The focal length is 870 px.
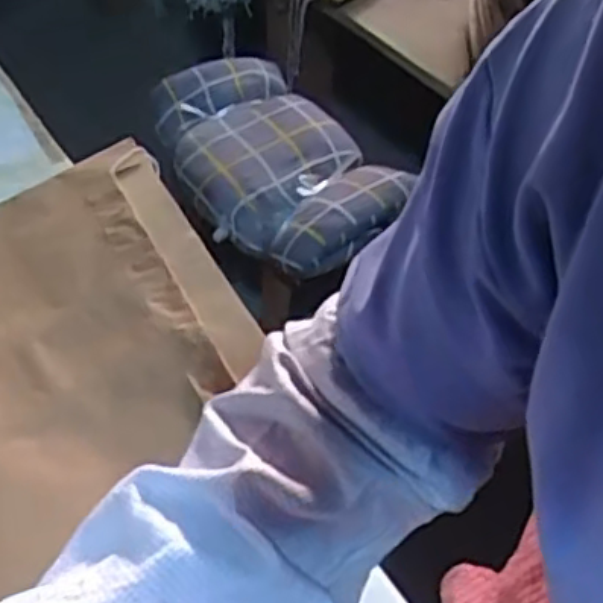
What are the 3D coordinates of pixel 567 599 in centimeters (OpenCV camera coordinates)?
(9.1, 10.2, 30.7)

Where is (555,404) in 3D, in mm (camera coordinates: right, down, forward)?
(81, 33, 285)

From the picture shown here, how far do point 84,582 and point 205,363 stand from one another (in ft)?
1.075

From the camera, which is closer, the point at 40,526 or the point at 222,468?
the point at 222,468

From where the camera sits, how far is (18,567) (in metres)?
0.631

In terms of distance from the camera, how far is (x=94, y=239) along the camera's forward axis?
0.773m

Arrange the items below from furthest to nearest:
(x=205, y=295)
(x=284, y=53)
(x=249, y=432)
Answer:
(x=284, y=53)
(x=205, y=295)
(x=249, y=432)

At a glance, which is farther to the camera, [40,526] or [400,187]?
[400,187]

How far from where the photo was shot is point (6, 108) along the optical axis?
3.342 ft

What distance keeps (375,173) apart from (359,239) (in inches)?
4.50

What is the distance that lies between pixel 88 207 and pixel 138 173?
5.8 cm

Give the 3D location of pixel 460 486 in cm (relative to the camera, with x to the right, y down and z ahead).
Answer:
(7.1, 8.3, 39.7)

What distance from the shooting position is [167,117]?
130.9cm

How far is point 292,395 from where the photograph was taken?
15.42 inches

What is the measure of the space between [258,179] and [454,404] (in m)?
0.892

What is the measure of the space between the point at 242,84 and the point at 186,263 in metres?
0.664

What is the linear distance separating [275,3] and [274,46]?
77 mm

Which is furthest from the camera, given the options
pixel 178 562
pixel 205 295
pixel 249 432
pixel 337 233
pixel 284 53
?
pixel 284 53

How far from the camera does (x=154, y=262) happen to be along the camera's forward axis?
743mm

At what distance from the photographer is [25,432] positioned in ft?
2.249

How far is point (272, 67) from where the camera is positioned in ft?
4.504

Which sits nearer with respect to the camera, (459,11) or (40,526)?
(40,526)

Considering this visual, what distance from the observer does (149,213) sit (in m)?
0.764
